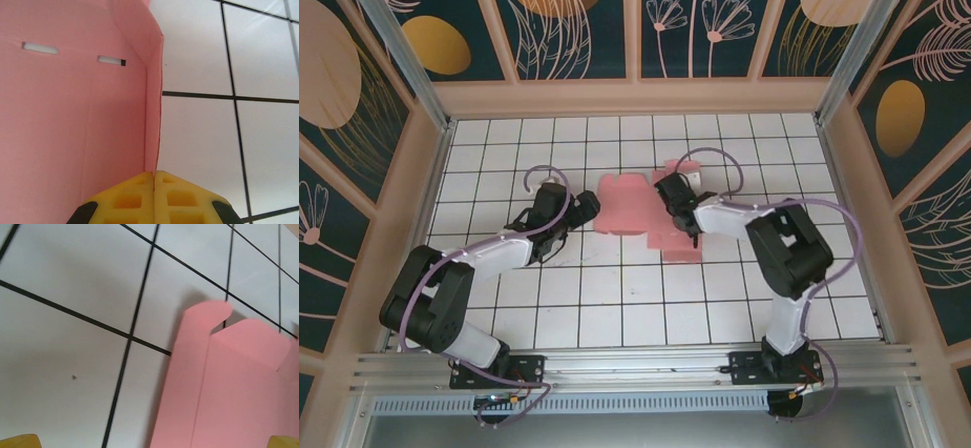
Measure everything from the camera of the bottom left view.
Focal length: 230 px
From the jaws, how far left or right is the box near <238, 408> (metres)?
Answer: 0.086 right
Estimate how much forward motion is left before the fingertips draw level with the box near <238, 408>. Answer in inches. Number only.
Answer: 4.6
